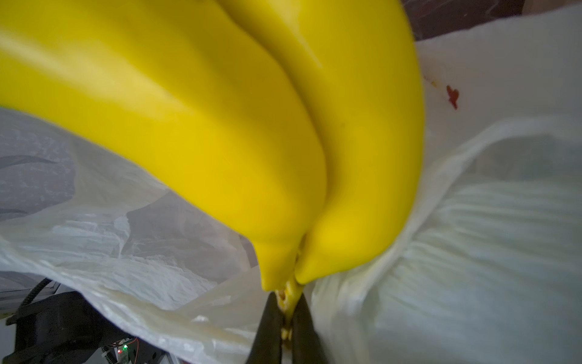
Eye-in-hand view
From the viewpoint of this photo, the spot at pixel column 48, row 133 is 41.9 cm away.
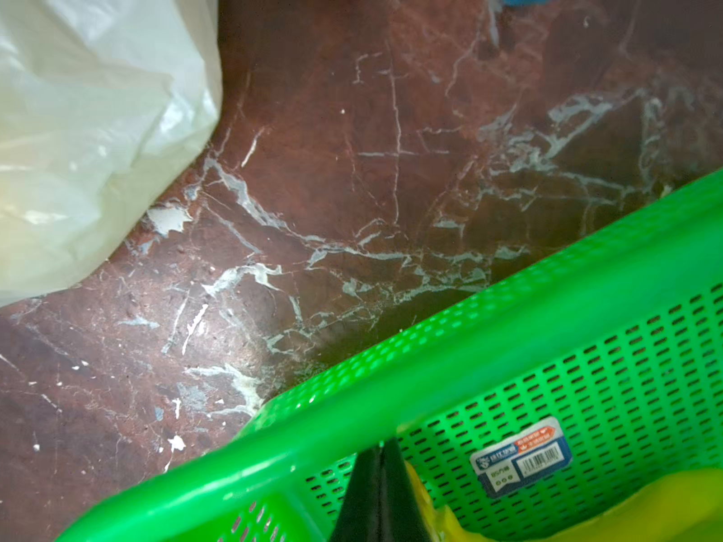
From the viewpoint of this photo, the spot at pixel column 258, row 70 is 14.2 cm away.
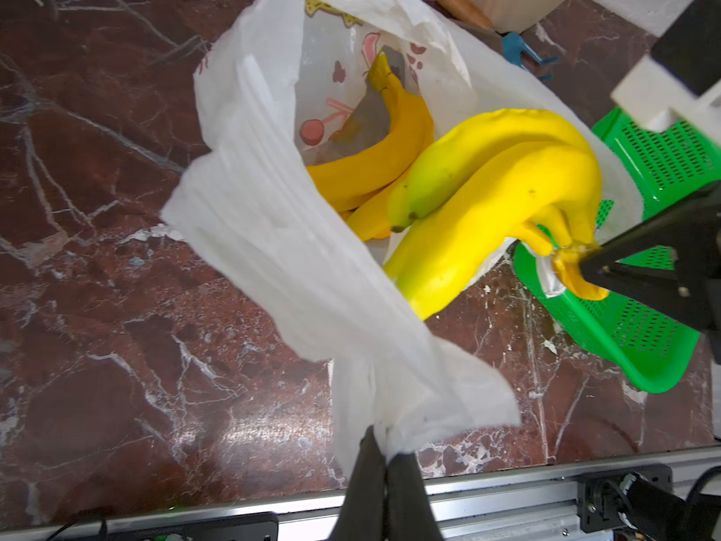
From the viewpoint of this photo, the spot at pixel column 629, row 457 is 44.3 cm away.
